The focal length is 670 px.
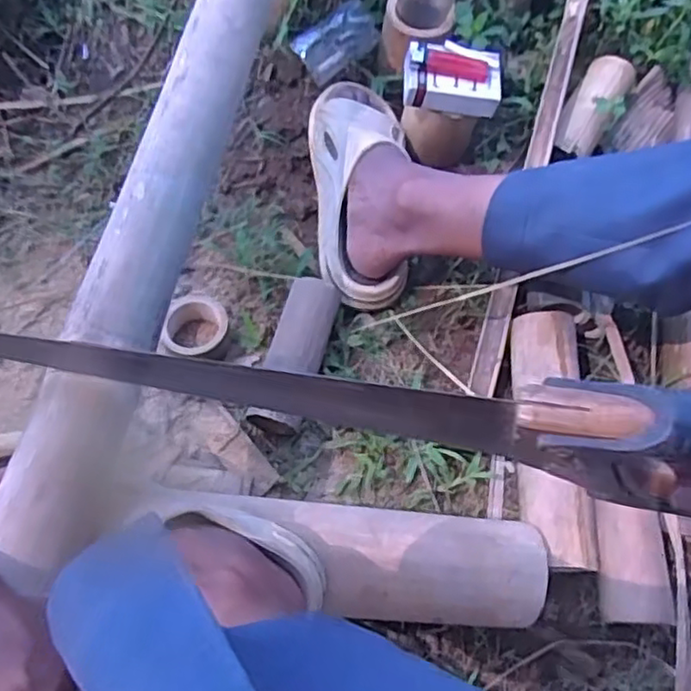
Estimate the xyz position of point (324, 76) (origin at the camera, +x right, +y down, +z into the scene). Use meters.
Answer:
(-0.026, -0.329, 0.822)

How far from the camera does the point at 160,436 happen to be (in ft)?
2.045

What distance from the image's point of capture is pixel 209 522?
45.1 centimetres

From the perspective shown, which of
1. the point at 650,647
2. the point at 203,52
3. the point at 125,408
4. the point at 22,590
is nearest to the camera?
the point at 22,590

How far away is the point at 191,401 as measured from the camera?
2.116 feet

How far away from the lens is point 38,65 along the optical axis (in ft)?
2.599

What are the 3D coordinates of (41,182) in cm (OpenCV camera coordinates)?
(-33.3, -17.9, 74.0)

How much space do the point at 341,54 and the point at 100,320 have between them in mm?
536

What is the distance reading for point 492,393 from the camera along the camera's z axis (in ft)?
2.193

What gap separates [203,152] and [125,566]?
338 millimetres

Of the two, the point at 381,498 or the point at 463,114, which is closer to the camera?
the point at 381,498

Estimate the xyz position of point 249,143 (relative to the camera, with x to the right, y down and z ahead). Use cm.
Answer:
(-11.2, -23.5, 78.3)

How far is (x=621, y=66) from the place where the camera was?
773 mm

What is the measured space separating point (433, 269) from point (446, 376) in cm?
11.8

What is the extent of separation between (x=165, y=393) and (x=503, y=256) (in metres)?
0.340

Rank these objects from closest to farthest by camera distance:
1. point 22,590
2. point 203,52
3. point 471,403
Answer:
point 471,403
point 22,590
point 203,52

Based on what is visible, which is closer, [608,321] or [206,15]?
[206,15]

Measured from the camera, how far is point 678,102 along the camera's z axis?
2.573 feet

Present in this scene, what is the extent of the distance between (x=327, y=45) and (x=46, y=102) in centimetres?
33.4

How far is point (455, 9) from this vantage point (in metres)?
0.730

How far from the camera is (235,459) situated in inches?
24.45

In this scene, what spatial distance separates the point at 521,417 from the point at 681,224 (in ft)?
0.949

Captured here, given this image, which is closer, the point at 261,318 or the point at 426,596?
the point at 426,596
